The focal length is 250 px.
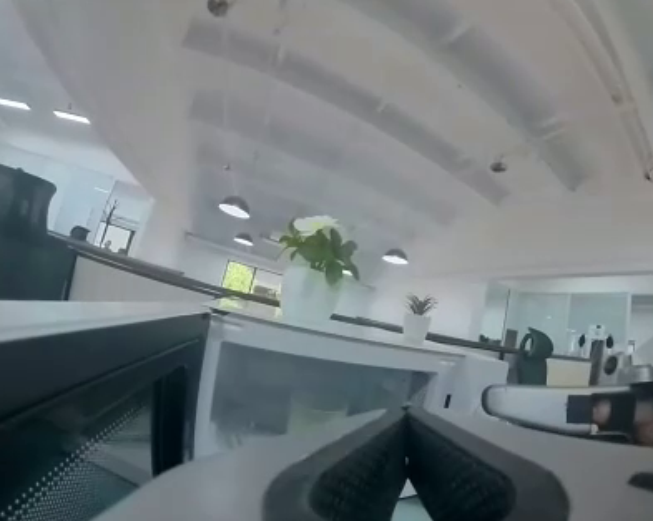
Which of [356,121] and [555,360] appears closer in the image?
[555,360]

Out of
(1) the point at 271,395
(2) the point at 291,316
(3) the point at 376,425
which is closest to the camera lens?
(3) the point at 376,425

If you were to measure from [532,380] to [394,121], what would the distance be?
3442 millimetres

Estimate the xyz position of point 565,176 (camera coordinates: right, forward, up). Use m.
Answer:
(3.152, 2.339, 1.263)

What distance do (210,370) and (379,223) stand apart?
532.7 centimetres

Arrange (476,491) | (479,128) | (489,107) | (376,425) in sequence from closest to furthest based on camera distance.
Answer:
(476,491) < (376,425) < (489,107) < (479,128)

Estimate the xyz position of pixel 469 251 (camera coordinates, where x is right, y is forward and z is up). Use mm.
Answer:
(2591, 4087, 201)

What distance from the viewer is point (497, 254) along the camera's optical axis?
11.482 feet

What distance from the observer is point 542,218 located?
2.856m

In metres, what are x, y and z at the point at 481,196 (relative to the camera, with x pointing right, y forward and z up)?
(2.624, 3.753, 1.185)

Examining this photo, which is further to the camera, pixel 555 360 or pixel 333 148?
pixel 333 148

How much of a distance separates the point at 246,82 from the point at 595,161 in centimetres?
475.3

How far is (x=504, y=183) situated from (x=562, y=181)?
94.0cm

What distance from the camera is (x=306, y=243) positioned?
1.096ft

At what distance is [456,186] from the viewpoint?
3805 mm

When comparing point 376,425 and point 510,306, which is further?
point 510,306

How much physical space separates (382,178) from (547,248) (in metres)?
2.931

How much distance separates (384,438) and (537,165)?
4.009 metres

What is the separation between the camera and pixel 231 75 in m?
3.077

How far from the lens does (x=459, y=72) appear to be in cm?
198.6

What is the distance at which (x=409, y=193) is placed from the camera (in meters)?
4.333

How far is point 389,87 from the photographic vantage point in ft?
8.783

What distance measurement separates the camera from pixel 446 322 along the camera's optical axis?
170.23 inches
